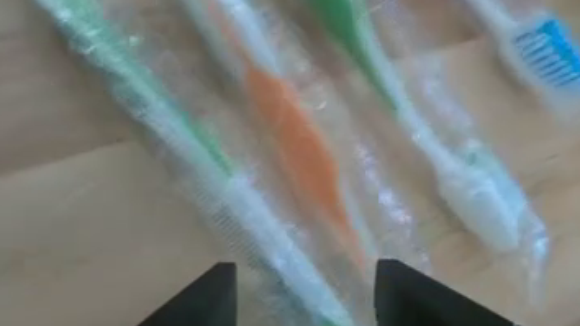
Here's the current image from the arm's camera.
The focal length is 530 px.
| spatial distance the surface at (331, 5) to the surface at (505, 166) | 8 cm |
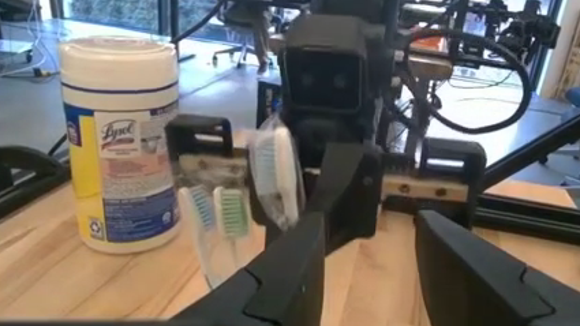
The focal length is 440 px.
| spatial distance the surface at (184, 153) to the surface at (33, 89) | 391 cm |
